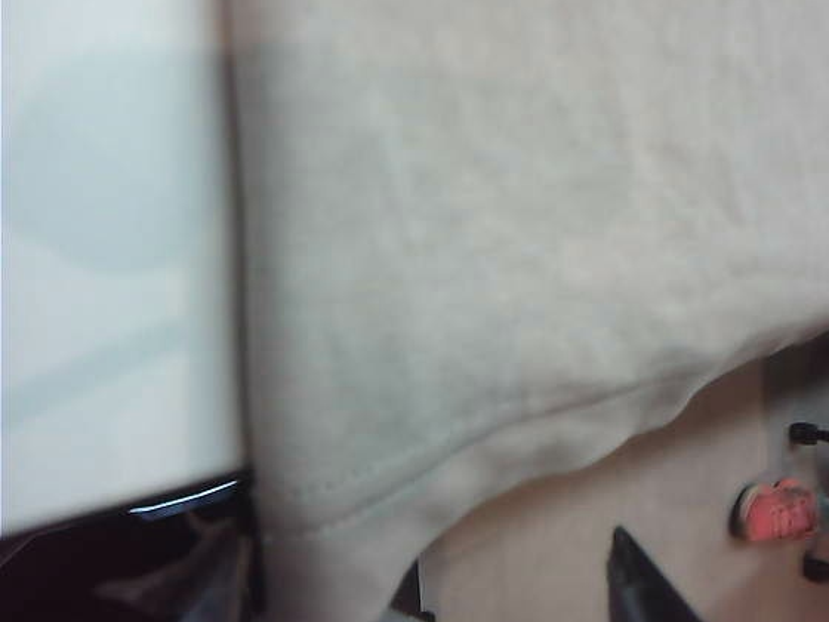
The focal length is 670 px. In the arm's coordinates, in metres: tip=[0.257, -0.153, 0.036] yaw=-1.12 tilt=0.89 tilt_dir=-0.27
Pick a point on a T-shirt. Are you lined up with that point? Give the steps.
T-shirt: pixel (333, 548)
Where the gripper would land if it went straight down: (416, 549)
Gap right in the picture ≈ -0.014 m
Gap up in the picture ≈ 0.002 m
Picture right, in the arm's axes = (cos(yaw), sin(yaw)) = (cos(-1.12), sin(-1.12)) = (0.436, -0.900)
Picture up, in the arm's axes = (-sin(yaw), cos(yaw)) = (0.900, 0.436)
Move = gap right × picture right + gap up × picture up = -0.014 × (0.436, -0.900) + 0.002 × (0.900, 0.436) = (-0.004, 0.013) m
New position = tip + move = (0.257, -0.153) + (-0.004, 0.013) = (0.253, -0.140) m
Distance to move = √((-0.004)² + 0.013²) = 0.014 m
Lined up (within 0.02 m)? 0.014 < 0.02, so yes
